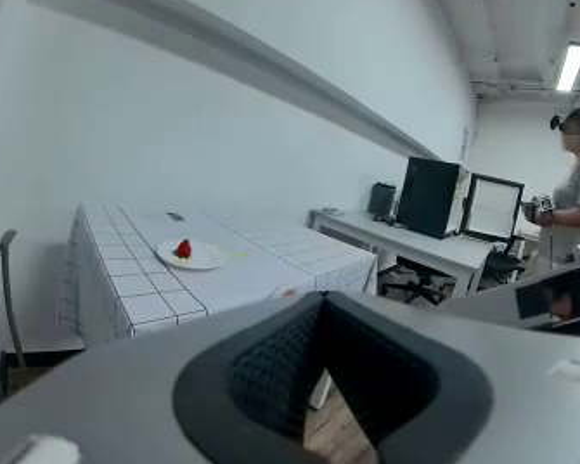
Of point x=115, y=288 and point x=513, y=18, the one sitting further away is point x=513, y=18.
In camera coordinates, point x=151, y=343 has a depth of eight centimetres.
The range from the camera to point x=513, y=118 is two hundred ninety-six centimetres.
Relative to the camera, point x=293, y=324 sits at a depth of ten centimetres.
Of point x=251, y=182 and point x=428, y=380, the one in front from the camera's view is point x=428, y=380.
